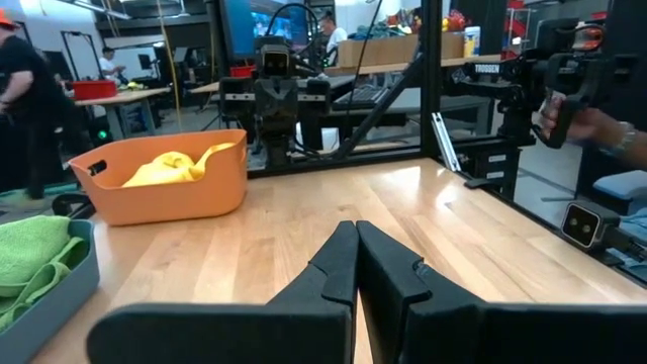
Q: is the camera less than 1 metre away from the surface at (533, 164)
A: no
Q: Not the pixel distance, the real one: how far is the surface at (288, 166) from the surface at (533, 164)? (in m) Leave out the unit.
A: 3.01
Q: Can you tell if the surface at (570, 178) is closer to the camera than the surface at (112, 111)?
A: yes
Q: How far does the camera sit from the surface at (380, 220)? (in m) Leave out the unit.
A: 0.51
Q: The surface at (288, 166) is further than the surface at (423, 275) by how much? (in m) Leave out the unit.
A: 0.69
Q: So how far away from us is the surface at (54, 54) in this picture? (in m) Leave out the unit.
A: 4.08
